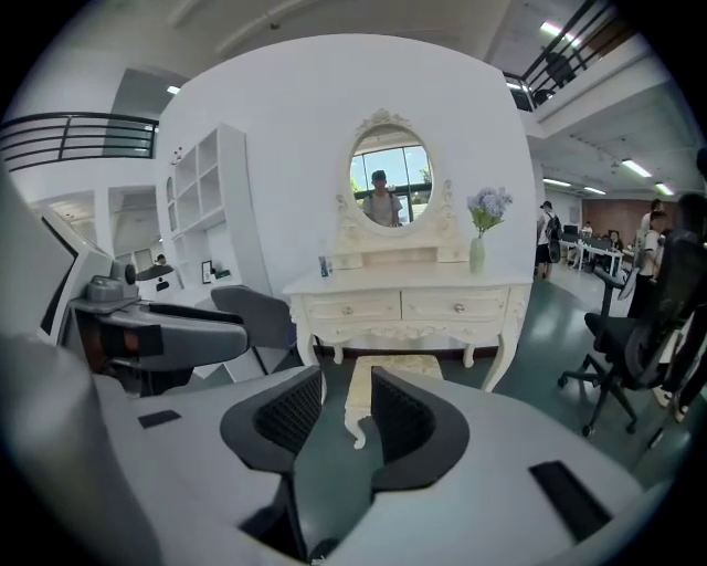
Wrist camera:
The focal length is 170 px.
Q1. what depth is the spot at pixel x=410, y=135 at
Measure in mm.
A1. 681 millimeters

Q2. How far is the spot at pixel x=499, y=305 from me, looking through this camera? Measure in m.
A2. 0.458 meters

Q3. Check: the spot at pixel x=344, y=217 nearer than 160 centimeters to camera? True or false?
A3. True

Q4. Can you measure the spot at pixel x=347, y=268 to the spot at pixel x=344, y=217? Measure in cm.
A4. 29.1 centimeters

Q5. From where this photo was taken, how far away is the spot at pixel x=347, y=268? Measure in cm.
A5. 86.0 centimeters

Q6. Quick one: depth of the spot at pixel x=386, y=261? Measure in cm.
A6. 86.6 centimeters

